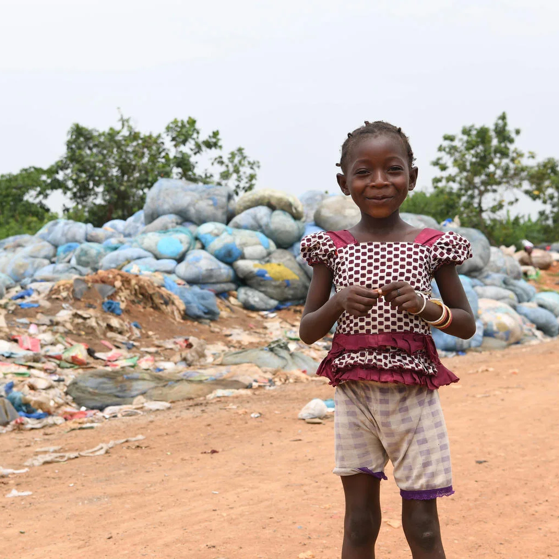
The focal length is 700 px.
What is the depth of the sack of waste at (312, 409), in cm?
519.5
